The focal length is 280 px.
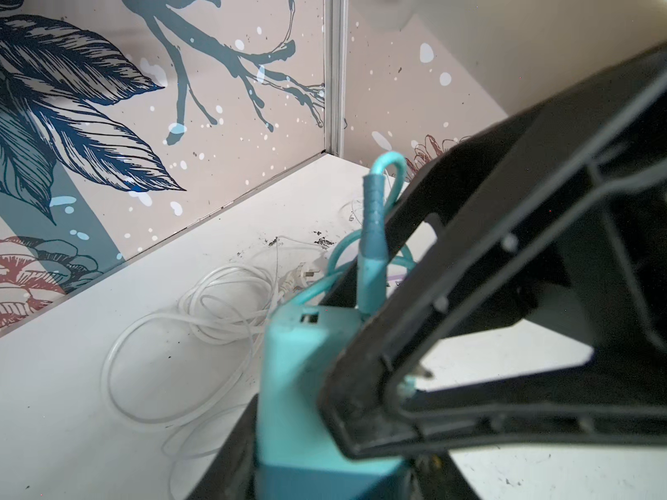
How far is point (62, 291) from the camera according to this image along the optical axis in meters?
0.423

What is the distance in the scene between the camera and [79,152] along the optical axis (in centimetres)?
38.7

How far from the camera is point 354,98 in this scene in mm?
708

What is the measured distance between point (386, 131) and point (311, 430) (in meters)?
0.722

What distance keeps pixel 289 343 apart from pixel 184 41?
0.543m

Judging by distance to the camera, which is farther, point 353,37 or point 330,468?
point 353,37

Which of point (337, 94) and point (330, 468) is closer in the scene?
point (330, 468)

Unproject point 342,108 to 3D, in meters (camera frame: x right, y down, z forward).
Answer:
(0.024, -0.352, 0.738)

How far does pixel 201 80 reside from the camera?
480 millimetres

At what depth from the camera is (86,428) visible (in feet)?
0.926

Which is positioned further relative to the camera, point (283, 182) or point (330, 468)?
point (283, 182)

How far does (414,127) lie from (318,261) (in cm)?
40.4

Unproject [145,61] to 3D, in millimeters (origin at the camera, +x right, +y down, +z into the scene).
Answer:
(-279, -261, 407)

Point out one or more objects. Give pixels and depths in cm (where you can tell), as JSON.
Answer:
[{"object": "teal charger plug", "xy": [299, 380], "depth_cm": 7.0}, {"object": "white cable coil", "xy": [199, 320]}]

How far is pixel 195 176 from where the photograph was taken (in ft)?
1.758

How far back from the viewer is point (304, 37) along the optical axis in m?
0.605

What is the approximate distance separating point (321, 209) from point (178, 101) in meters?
0.303

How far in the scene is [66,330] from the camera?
0.361m
